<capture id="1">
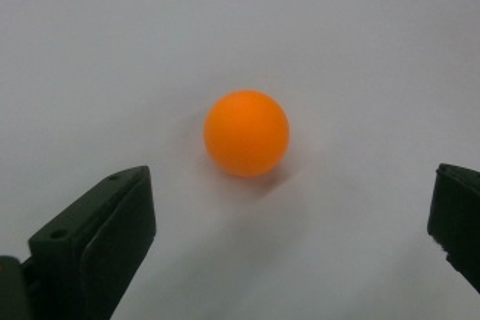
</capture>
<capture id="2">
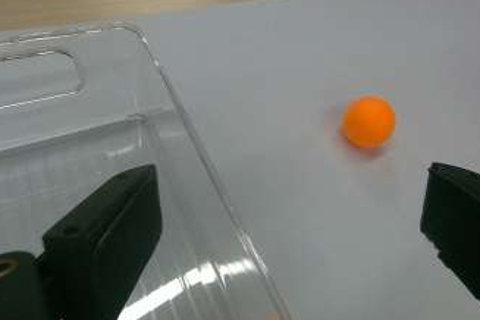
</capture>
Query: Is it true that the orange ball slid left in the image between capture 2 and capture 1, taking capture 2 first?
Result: yes
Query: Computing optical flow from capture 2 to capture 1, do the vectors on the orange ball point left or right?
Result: left
